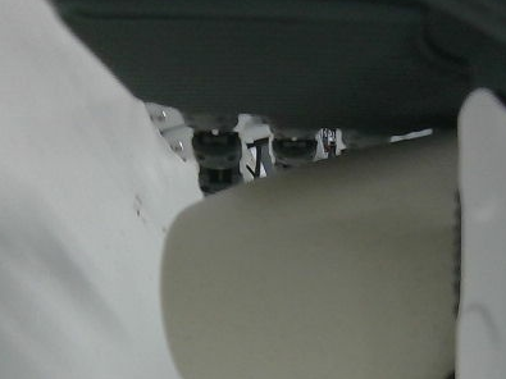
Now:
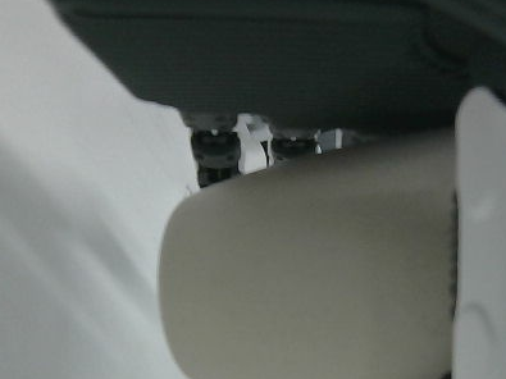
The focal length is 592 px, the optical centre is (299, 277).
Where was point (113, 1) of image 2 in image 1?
on the gripper
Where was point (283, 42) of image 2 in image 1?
on the gripper
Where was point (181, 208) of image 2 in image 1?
moved
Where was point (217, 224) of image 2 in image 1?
moved
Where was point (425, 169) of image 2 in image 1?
moved
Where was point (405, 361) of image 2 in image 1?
moved
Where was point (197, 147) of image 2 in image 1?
on the gripper
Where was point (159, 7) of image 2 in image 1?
on the gripper
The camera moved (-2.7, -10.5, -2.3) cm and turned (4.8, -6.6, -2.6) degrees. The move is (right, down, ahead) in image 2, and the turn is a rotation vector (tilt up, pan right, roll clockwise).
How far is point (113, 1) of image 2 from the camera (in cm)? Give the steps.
In image 1: it moves with the camera, so can't triangulate
Depth by eye ≈ 8.0 cm
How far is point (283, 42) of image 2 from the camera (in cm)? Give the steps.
In image 1: it moves with the camera, so can't triangulate
Depth by eye ≈ 8.3 cm
